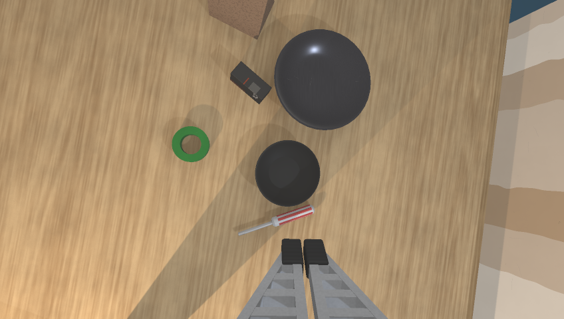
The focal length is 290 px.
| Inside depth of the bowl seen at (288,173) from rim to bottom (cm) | 3.1 cm |
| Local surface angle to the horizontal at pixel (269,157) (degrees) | 41 degrees |
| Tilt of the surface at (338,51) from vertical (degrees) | 49 degrees |
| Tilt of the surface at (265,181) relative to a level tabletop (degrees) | 42 degrees |
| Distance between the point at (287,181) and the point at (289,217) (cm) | 6.2 cm |
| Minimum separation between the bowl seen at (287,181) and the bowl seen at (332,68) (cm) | 2.8 cm |
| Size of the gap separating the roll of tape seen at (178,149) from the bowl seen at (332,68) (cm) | 12.8 cm |
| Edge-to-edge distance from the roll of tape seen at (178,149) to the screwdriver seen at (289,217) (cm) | 13.4 cm |
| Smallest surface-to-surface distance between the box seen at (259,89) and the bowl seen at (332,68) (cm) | 0.5 cm |
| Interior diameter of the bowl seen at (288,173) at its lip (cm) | 10.6 cm |
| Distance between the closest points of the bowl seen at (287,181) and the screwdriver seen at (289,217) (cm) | 2.0 cm |
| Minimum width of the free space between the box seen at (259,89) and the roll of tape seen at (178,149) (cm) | 9.5 cm |
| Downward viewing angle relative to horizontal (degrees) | 79 degrees |
